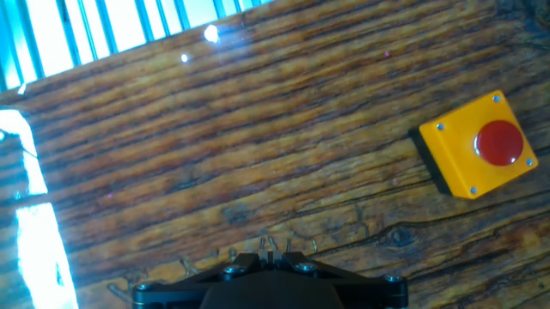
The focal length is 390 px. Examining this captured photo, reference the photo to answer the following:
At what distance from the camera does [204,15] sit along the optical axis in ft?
1.34

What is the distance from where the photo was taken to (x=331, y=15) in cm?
41.4

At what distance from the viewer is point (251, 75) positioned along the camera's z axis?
16.09 inches

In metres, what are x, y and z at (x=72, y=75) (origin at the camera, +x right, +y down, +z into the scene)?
(-0.211, -0.078, 0.403)

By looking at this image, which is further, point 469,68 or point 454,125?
point 469,68

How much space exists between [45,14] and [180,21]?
14.0 centimetres

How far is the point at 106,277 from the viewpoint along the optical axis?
0.40m

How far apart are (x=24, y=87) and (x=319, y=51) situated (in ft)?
1.01

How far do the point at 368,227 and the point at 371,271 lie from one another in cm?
4.5

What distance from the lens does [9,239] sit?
39.3 centimetres

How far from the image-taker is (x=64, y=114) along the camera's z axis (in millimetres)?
400

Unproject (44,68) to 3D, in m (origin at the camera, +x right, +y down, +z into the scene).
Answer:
(-0.240, -0.085, 0.402)

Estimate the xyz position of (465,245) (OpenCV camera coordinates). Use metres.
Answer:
(0.196, 0.099, 0.409)

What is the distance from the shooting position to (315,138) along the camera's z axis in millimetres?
408

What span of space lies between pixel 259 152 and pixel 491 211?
253 mm

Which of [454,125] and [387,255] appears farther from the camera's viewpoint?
[387,255]

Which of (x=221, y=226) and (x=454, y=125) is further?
(x=221, y=226)

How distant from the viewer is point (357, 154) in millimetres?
409

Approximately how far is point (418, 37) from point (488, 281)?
26.8 centimetres

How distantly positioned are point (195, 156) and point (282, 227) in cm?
11.6

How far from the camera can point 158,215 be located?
0.40 metres
